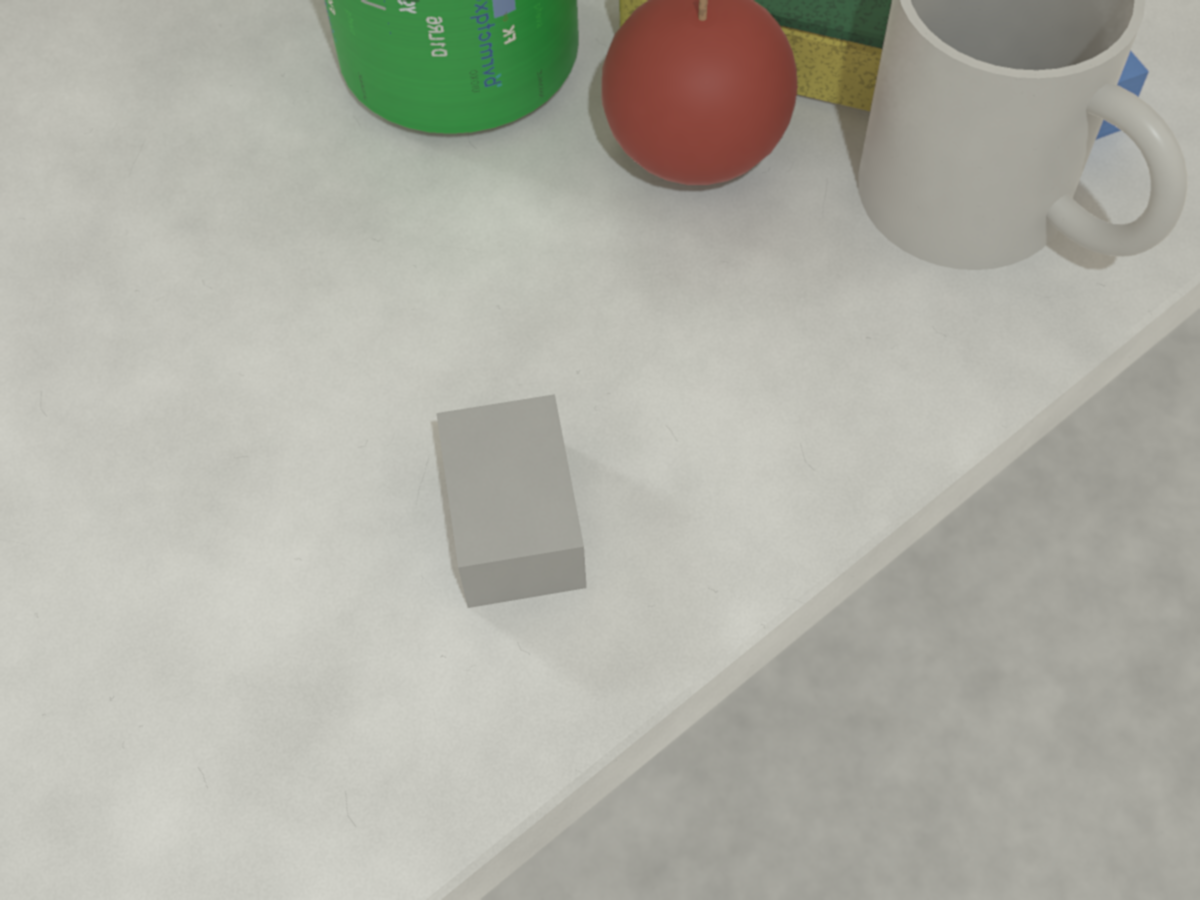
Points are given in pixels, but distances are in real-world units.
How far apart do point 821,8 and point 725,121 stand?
0.07m

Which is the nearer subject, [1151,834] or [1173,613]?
[1151,834]

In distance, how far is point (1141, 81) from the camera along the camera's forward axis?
1.615 feet

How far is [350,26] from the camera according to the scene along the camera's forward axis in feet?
1.59

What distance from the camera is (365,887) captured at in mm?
385

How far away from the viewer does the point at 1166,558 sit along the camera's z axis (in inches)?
51.84

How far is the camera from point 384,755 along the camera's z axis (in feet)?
1.32

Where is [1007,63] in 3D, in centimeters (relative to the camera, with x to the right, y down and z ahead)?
(13.6, -12.9, 49.2)

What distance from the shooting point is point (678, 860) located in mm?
1189

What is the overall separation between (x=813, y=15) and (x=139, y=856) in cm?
33.4

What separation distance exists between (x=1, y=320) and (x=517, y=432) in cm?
18.4

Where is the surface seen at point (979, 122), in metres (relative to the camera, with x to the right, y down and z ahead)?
(0.110, -0.095, 0.427)

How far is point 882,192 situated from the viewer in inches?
18.85

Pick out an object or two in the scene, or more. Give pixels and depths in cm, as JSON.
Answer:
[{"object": "mug", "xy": [1007, 132], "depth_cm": 42.8}]

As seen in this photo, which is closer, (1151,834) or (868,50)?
(868,50)

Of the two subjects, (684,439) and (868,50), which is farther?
(868,50)

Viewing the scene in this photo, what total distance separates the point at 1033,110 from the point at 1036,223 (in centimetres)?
5.7

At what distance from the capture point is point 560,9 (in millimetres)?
492
